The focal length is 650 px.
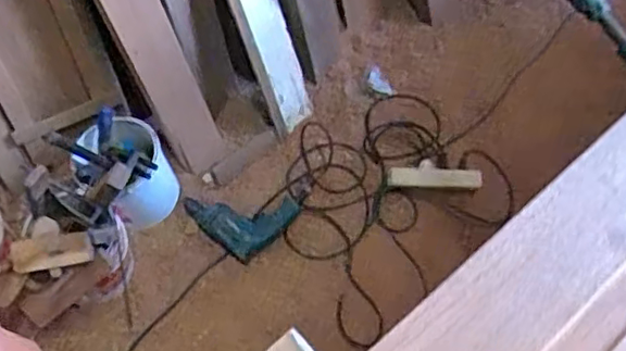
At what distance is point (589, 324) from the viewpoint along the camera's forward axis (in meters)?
0.585

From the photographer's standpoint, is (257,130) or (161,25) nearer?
(161,25)

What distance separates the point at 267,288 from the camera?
4.544 ft

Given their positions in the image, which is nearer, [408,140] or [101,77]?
[101,77]

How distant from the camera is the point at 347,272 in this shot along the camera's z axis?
1.429 m

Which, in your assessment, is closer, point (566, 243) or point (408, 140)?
point (566, 243)

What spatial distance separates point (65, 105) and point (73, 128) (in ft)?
0.182

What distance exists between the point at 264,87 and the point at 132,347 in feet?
2.163

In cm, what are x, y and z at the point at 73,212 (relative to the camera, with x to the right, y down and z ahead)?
(-43.4, 6.7, 115.7)

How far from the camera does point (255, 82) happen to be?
60.80 inches

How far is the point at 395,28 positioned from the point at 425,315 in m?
1.281

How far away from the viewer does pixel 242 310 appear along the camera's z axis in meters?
1.363

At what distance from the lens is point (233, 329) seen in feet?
4.407

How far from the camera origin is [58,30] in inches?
51.64

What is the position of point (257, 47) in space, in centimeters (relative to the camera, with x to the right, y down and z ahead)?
(-13.0, -29.7, 150.7)

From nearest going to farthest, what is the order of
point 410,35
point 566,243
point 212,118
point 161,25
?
point 566,243, point 161,25, point 212,118, point 410,35

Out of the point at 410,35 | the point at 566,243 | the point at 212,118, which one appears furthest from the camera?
the point at 410,35

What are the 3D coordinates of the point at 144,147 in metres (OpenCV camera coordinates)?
(-0.365, -0.061, 1.389)

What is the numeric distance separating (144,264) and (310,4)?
2.445 ft

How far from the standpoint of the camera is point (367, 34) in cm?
172.8

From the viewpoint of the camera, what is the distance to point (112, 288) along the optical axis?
129.3 centimetres

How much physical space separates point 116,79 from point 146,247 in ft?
1.226

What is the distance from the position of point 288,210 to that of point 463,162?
42.4cm
